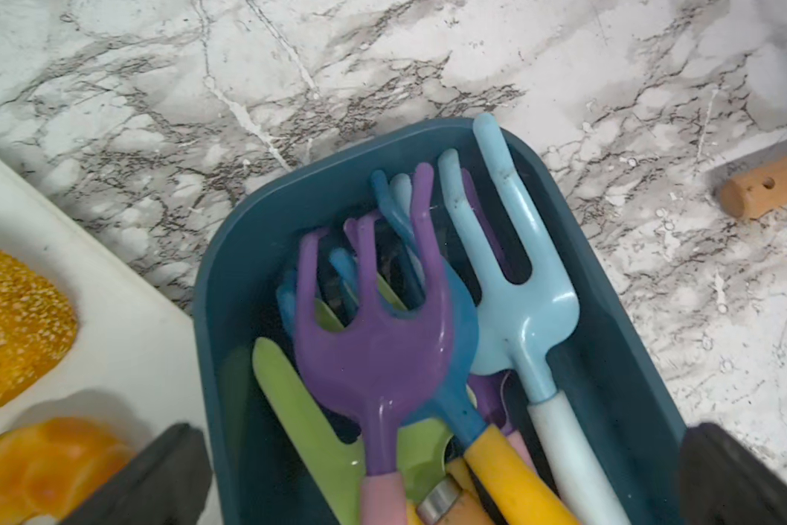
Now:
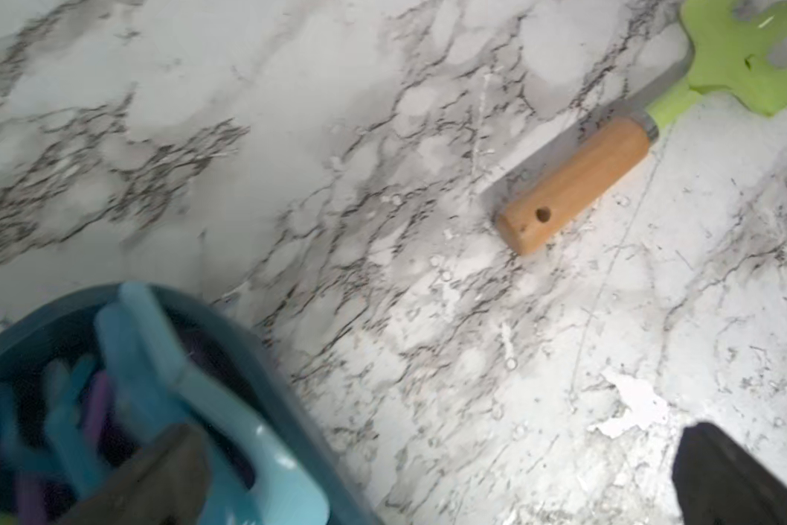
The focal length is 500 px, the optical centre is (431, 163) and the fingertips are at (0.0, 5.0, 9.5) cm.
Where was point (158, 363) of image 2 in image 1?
[495, 162]
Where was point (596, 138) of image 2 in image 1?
out of view
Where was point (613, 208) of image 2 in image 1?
out of view
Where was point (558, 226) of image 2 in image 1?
[775, 204]
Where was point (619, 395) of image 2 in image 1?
out of view
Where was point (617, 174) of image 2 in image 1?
out of view
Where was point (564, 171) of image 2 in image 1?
[785, 160]
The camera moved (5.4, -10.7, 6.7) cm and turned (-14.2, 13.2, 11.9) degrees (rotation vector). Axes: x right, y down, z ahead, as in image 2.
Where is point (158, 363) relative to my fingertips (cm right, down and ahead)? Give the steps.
Match in image 1: (495, 162)
Lens distortion: small
Corrected for the turn = (495, 162) rotated by (14.2, -13.2, -11.9) degrees = (365, 34)
Shift in y = 34 − 363 = -329 px
Pixels from centre = 34 − 163 = -129 px
Depth = (focal length × move down − pixels from centre × move ahead) ÷ shift = (500 × (-10.7) − (-129) × 6.7) ÷ (-329) = (-5350 − (-864.3)) ÷ (-329) = -4485.7 ÷ (-329) = 13.6 cm
Right of the camera ≈ -7.5 cm
Down from the camera ≈ 5.1 cm
Offset = (right, down, depth) − fingertips = (-7.5, 5.1, 13.6) − (0.0, 5.0, 9.5) = (-7.5, 0.1, 4.1) cm
Would closing now pinch that exact spot? no
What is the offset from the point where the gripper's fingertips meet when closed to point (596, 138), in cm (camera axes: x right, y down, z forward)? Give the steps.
Match in image 1: out of view, so can't triangulate
Depth by eye ≈ 22.9 cm
Right of the camera = (x − centre x) × depth ÷ focal length = (596 − 431) × 22.9 ÷ 500 = 7.6 cm
Down from the camera = (y − centre y) × depth ÷ focal length = (138 − 163) × 22.9 ÷ 500 = -1.1 cm
Offset = (right, down, depth) − fingertips = (7.6, -1.1, 22.9) − (0.0, 5.0, 9.5) = (7.6, -6.1, 13.4) cm
Would closing now pinch that exact spot? no
